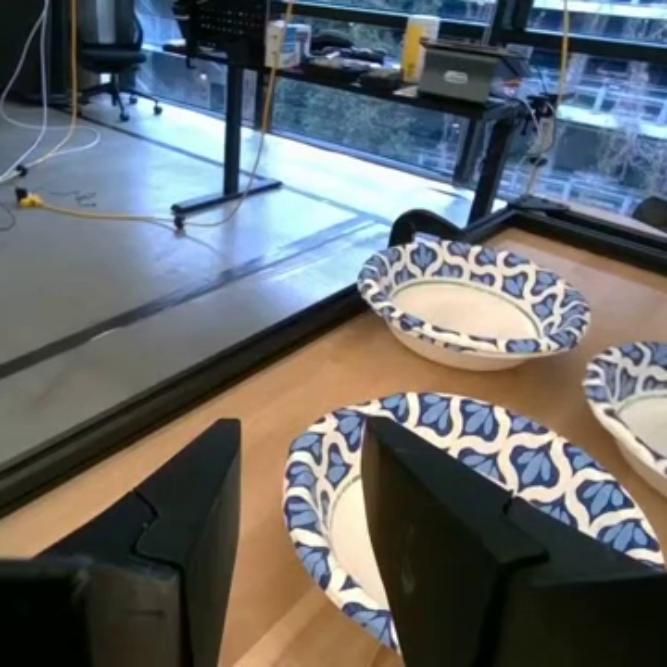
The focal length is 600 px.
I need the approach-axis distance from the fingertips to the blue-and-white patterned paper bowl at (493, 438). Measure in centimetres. 23.0 cm
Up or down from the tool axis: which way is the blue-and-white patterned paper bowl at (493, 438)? down
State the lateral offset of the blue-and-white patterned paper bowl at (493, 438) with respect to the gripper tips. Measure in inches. right 5.5 in
